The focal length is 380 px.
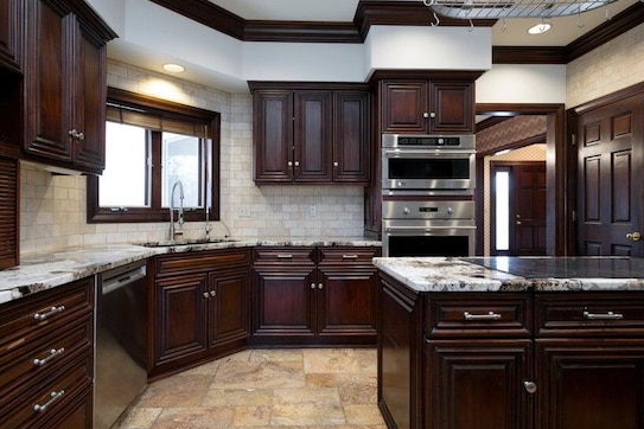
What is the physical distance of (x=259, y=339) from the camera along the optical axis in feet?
10.5

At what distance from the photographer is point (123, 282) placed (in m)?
2.09

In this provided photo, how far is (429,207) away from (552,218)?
1.62 metres

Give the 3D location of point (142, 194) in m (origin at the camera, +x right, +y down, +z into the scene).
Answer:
(-1.54, -0.17, 3.17)

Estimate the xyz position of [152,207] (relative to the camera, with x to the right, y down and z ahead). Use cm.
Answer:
(-146, -6, 320)

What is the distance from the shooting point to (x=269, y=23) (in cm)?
328

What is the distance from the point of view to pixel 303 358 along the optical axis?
3029 mm

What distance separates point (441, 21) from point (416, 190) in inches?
54.9

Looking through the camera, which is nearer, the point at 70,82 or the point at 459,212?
the point at 70,82

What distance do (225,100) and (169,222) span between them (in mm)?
1327

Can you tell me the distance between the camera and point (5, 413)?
1213mm

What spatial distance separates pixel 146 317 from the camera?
242cm

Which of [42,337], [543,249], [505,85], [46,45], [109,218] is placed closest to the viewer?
[42,337]

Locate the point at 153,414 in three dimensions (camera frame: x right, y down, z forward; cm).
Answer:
(-98, 116, 217)

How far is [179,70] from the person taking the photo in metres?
3.10

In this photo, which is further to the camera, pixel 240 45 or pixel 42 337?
pixel 240 45

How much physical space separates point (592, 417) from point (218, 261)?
2361 mm

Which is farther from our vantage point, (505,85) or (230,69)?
(505,85)

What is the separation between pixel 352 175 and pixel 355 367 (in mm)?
1629

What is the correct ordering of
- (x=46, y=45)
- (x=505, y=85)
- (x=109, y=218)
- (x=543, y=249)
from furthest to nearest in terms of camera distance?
(x=543, y=249)
(x=505, y=85)
(x=109, y=218)
(x=46, y=45)

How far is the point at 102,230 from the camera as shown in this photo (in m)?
2.84

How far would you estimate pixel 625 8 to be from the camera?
10.2ft

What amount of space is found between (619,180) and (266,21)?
3.27m
